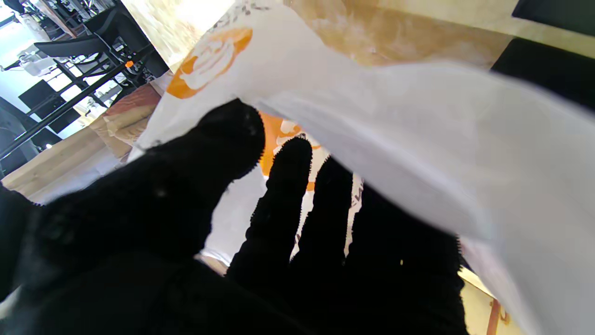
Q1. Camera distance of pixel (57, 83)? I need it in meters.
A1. Roughly 2.773 m.

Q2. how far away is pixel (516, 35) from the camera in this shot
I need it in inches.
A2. Looks like 5.3 in.

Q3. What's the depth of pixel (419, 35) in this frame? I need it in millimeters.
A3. Pixel (419, 35) sits about 171 mm away.

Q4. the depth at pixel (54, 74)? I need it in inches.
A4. 110.1 in.

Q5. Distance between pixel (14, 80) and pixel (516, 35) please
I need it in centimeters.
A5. It comes to 458.4 cm.

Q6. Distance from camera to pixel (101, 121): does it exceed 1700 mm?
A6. No

